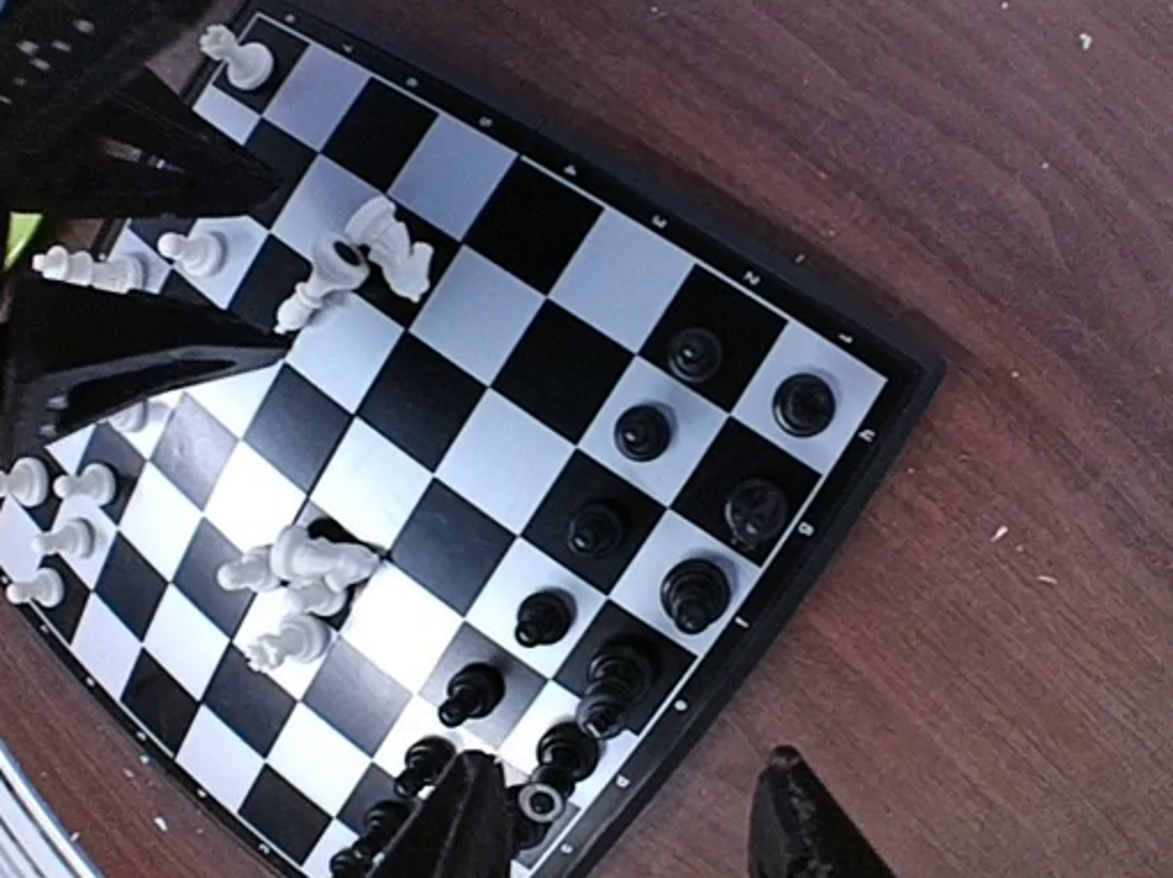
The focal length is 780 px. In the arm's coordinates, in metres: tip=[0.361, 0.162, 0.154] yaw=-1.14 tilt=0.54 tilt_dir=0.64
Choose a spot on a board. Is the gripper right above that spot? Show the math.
Board: at (435, 430)
Going straight down, the gripper lands at: (679, 613)
Offset right in the image: about -0.072 m
Offset up in the image: about 0.053 m
Image right, in the arm's axes = (cos(yaw), sin(yaw)) = (cos(-1.14), sin(-1.14)) = (0.418, -0.909)
Image up, in the arm's axes = (-sin(yaw), cos(yaw)) = (0.909, 0.418)
Move = offset right * image right + offset up * image up = -0.072 * (0.418, -0.909) + 0.053 * (0.909, 0.418) = (0.018, 0.088) m
New position = tip + move = (0.361, 0.162) + (0.018, 0.088) = (0.379, 0.250) m
Distance to move = sqrt(0.018^2 + 0.088^2) = 0.090 m
Lined up (within 0.02 m)? 0.090 >= 0.02, so no
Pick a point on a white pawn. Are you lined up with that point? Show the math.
White pawn: at (196, 256)
Going straight down, the gripper lands at: (679, 613)
Offset right in the image: about -0.163 m
Offset up in the image: about 0.114 m
Image right, in the arm's axes = (cos(yaw), sin(yaw)) = (cos(-1.14), sin(-1.14)) = (0.418, -0.909)
Image up, in the arm's axes = (-sin(yaw), cos(yaw)) = (0.909, 0.418)
Move = offset right * image right + offset up * image up = -0.163 * (0.418, -0.909) + 0.114 * (0.909, 0.418) = (0.035, 0.196) m
New position = tip + move = (0.361, 0.162) + (0.035, 0.196) = (0.396, 0.358) m
Distance to move = sqrt(0.035^2 + 0.196^2) = 0.199 m
Lined up (within 0.02 m)? 0.199 >= 0.02, so no
